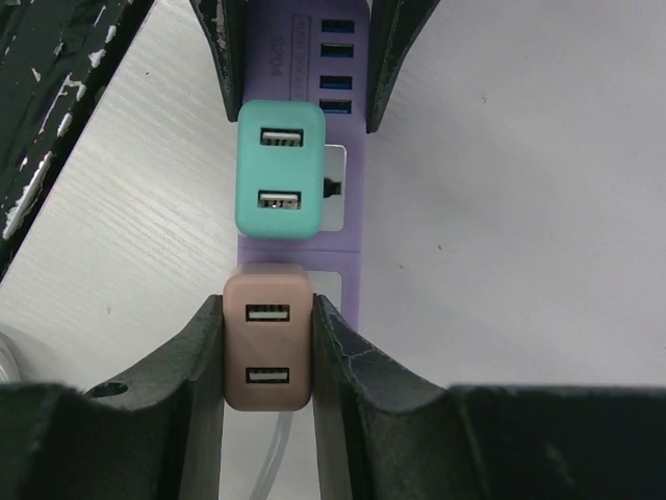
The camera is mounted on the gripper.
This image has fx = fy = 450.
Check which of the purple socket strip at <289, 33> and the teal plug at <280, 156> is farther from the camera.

the purple socket strip

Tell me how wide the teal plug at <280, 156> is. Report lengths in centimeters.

~2.5 centimeters

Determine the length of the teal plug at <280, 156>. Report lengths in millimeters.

~40 millimeters

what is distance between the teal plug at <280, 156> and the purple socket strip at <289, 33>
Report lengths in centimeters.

~7.0 centimeters

